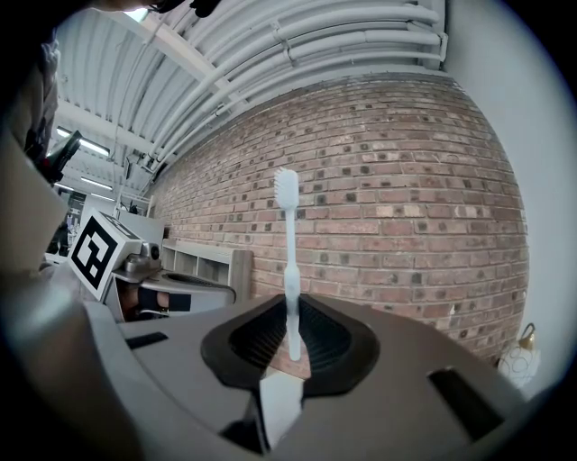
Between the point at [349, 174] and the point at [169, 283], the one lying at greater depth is the point at [349, 174].
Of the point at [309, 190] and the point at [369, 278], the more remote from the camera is the point at [309, 190].
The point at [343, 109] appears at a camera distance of 58.9 cm.
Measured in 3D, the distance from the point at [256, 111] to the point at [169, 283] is 136.1 cm.
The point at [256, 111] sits 93.3 cm from the camera.
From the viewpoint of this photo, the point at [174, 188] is 140.4 cm away.
